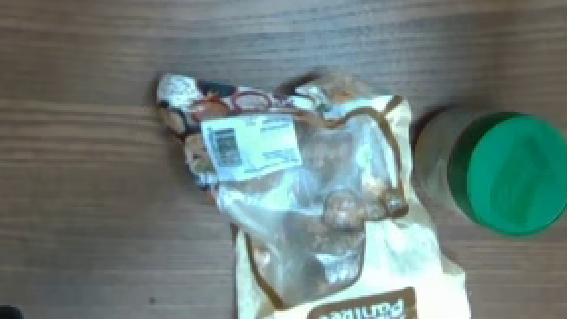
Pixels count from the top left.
Does the camera see the point at (345,60) at a greater distance than the point at (558,184)?
yes
Report the point-to-point distance between the point at (193,63) and the point at (142,310). (Unit: metres) No need to be exact. Just the number.
0.15
What's the depth of the point at (562,36) in this frame? (Unit: metres) No need to be exact. Just the number.
0.41
Estimate how far the point at (60,180) lies from the point at (467,312) in the physical scene. (Unit: metres) No need to be exact. Just the number.
0.27
Estimate depth: the point at (193,63). (Unit: metres) No need to be exact. Just the number.
0.38
